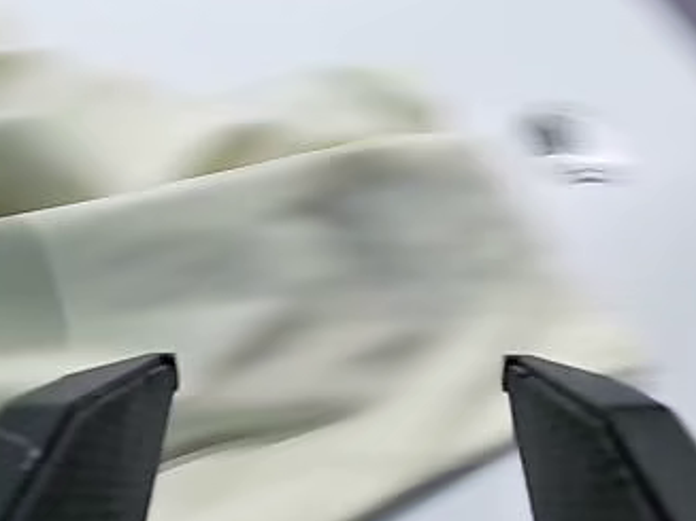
**Taking depth into account, what's the distance between the spot at <573, 415> and the spot at <531, 471>? Measure in centimeters. Reply in plain English.**
The segment joining the spot at <573, 415> and the spot at <531, 471> has a length of 2.1 cm.

**Camera distance of the spot at <79, 232>? Measure in centimeters. Reply in plain English.**
In camera coordinates, the spot at <79, 232> has a depth of 21.4 cm.

**The spot at <577, 141> closer than the spot at <30, 254>? (Y/N)**
N.

**Give me the depth of the spot at <531, 471>. Measure in centimeters. Reply in plain English.**
From the lens, the spot at <531, 471> is about 9.4 cm away.

**Where along the depth axis is the spot at <573, 415>, counting from the camera? Measure in centimeters. Reply in plain English.**
Measured from the camera, the spot at <573, 415> is 7.6 cm away.

**Measure how far the spot at <286, 166> and the spot at <30, 254> are from each other. Measure in centimeters. Reply in plain English.**
From the spot at <286, 166> to the spot at <30, 254> it is 9.6 cm.

**From the camera's point of view, is the spot at <516, 415> more than 6 cm away? (Y/N)**
Y.

